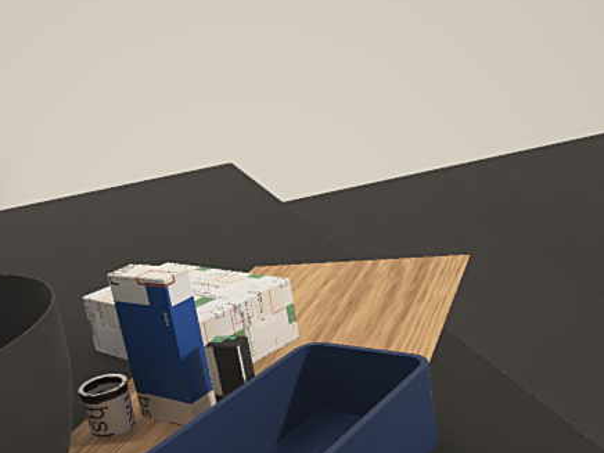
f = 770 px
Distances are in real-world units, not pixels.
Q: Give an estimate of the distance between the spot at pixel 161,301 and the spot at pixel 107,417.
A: 0.094 m.
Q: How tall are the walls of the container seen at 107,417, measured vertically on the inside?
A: 0.026 m.
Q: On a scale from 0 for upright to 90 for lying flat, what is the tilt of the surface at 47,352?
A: 2°.
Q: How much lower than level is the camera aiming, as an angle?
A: 14°.
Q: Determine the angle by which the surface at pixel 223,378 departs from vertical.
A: 0°.
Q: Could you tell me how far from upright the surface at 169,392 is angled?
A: 0°.
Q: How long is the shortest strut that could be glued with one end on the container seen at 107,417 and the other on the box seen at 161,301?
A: 0.004 m.
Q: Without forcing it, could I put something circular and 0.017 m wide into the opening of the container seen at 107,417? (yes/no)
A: Yes.
